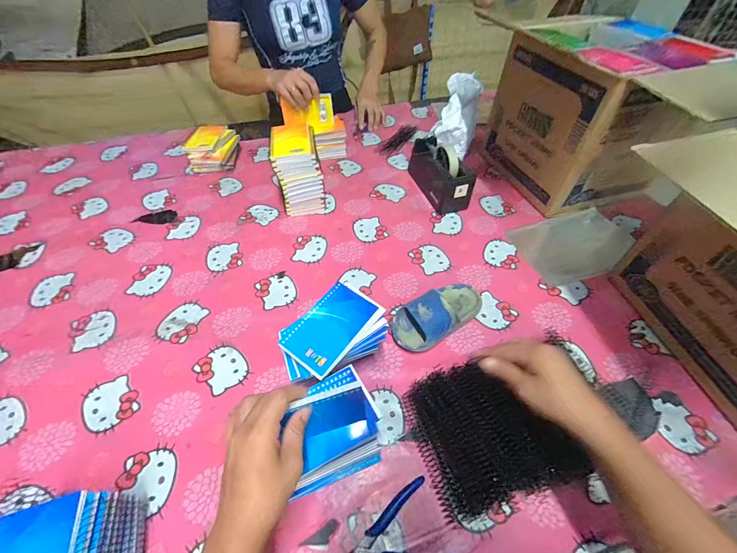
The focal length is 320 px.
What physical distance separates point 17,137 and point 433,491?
2.088 metres

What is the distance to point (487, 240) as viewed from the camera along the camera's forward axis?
0.706 m

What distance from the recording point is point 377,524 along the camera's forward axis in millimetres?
390

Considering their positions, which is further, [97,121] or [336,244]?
[97,121]

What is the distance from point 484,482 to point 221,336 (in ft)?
1.502

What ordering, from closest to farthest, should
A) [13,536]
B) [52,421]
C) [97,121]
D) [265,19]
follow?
1. [13,536]
2. [52,421]
3. [265,19]
4. [97,121]

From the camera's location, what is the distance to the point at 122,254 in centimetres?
68.5

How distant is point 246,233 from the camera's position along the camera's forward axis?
0.720 metres

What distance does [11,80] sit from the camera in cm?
127.6

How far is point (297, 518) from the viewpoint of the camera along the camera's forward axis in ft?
1.293

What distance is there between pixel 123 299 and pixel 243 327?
255 mm

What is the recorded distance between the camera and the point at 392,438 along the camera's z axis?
1.480ft

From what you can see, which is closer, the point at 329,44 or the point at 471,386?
the point at 471,386

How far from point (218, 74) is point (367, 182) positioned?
1.939ft

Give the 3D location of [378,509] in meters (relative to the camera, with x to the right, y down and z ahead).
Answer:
(0.012, 0.292, 0.399)

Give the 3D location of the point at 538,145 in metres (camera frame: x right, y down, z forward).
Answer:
(0.379, -0.292, 0.710)

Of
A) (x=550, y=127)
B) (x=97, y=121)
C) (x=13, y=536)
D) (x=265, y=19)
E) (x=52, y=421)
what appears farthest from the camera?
(x=97, y=121)

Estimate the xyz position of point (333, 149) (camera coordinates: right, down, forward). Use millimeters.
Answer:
(-100, -360, 904)

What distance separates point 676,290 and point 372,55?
3.515 ft

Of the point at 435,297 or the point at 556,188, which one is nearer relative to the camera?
the point at 435,297

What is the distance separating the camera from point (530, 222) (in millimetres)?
730

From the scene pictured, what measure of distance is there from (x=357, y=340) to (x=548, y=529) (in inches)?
12.76

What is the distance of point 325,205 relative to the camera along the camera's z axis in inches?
30.38
